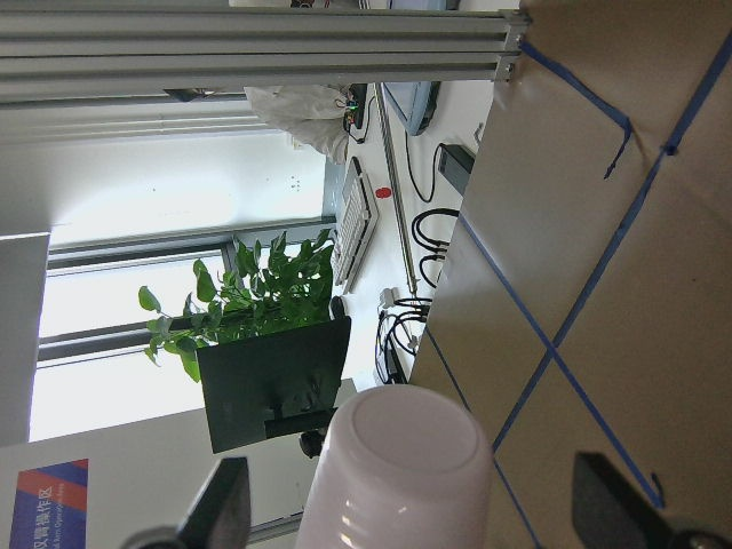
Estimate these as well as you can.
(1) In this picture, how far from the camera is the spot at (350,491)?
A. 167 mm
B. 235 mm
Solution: A
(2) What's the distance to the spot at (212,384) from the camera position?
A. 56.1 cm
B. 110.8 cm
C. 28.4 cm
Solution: B
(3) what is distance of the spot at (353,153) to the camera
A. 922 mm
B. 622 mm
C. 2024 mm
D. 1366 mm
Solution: D
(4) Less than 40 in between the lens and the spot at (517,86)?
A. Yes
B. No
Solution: A
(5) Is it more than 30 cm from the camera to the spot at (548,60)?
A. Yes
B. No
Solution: A
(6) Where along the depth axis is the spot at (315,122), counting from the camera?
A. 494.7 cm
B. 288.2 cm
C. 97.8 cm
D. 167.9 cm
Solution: D
